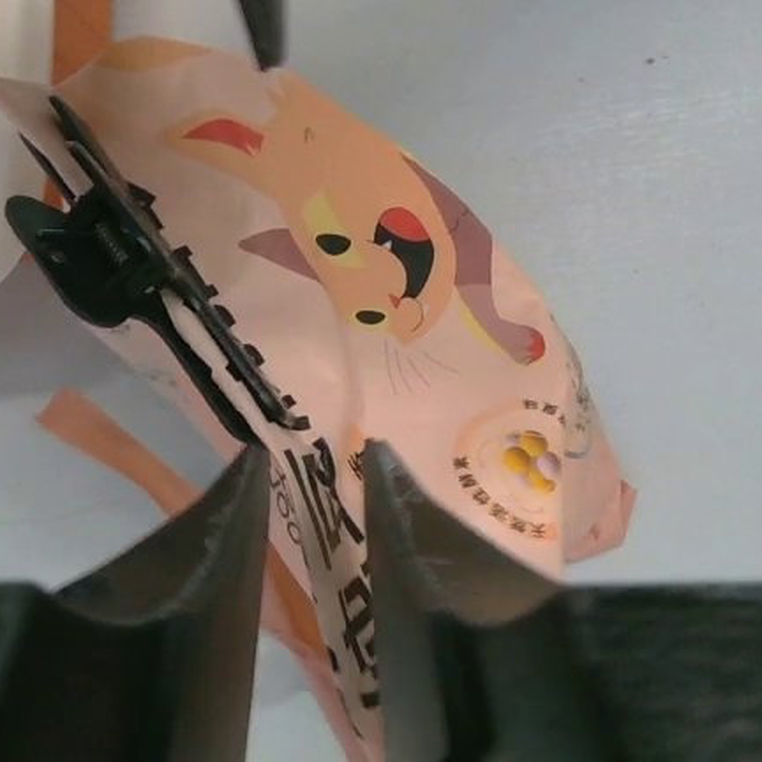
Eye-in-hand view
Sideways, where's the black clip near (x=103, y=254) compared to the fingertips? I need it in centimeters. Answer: Roughly 4.5 centimeters left.
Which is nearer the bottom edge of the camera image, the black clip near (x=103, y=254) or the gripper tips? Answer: The gripper tips are closer to the bottom edge than the black clip near (x=103, y=254).
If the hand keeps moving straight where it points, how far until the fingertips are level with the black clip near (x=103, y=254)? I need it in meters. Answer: 0.022 meters.
